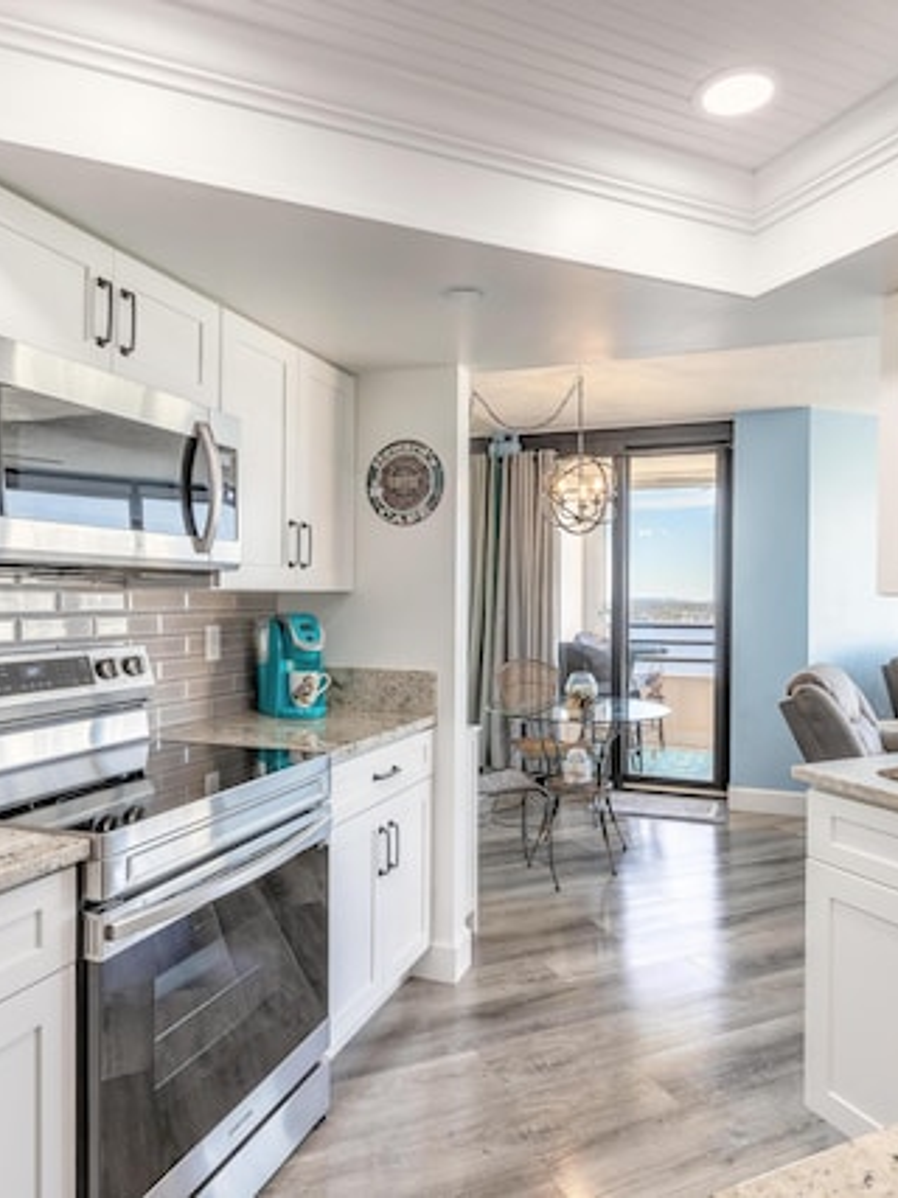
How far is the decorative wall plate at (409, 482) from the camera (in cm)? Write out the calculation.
Endpoints: (404, 438), (404, 527)
True size ≈ 31.6 cm
Apparent size = 527 - 438 = 89 px
Focal length ≈ 860 px
Distance from the camera = focal length * true size / apparent size = 860 * 31.6 / 89 = 305.3 cm
